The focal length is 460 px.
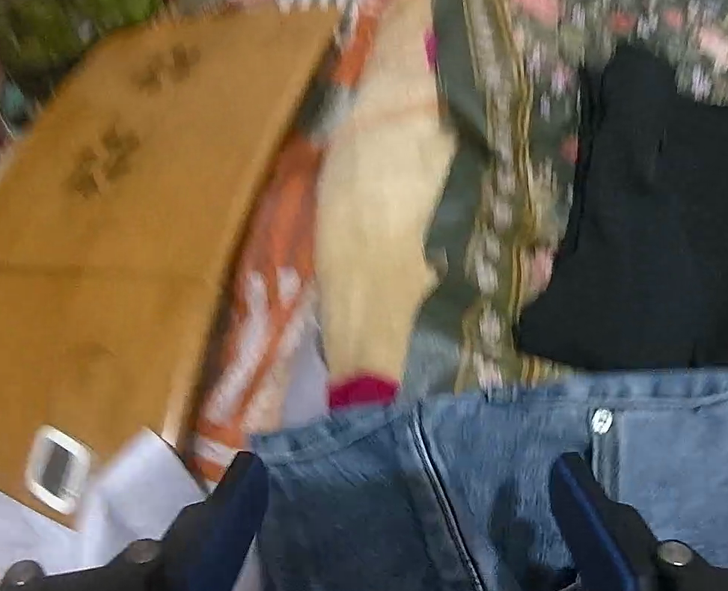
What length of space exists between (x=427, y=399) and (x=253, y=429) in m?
0.14

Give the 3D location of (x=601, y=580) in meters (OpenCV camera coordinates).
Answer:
(0.044, 0.053, 0.065)

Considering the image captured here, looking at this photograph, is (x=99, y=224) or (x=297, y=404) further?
(x=99, y=224)

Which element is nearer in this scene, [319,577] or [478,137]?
[319,577]

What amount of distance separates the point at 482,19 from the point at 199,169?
9.98 inches

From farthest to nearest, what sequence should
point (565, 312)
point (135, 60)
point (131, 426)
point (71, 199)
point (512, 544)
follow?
point (135, 60)
point (71, 199)
point (131, 426)
point (565, 312)
point (512, 544)

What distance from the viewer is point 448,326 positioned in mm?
195

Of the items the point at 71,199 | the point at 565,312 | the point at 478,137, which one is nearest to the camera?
the point at 565,312

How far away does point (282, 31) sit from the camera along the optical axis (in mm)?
409

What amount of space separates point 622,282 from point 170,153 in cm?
32.7

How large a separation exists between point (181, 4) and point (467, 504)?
2.507 ft

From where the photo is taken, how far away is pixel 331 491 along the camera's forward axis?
15.3 cm

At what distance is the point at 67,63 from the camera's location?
1.00 metres

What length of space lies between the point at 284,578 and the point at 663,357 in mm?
200

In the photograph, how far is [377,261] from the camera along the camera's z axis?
22.0 centimetres

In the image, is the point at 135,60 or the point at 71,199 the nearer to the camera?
the point at 71,199

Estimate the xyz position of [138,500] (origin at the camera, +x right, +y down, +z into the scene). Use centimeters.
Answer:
(-11.4, 9.7, 19.0)

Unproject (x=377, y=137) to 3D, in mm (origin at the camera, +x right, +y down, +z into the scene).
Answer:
(7, -103, 288)

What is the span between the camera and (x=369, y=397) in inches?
7.41

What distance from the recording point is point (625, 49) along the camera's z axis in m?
0.27

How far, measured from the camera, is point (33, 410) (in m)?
0.24

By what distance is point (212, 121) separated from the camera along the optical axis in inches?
13.50

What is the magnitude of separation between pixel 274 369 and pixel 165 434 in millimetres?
81
